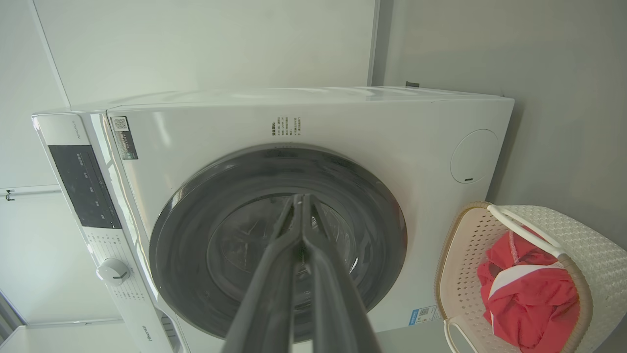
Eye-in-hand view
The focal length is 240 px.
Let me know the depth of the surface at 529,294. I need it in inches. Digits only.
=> 14.4
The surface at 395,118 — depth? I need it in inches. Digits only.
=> 16.7
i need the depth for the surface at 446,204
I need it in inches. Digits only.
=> 20.3
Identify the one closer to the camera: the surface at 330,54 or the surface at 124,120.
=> surface at 124,120
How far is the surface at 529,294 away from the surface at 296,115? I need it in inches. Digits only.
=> 18.2
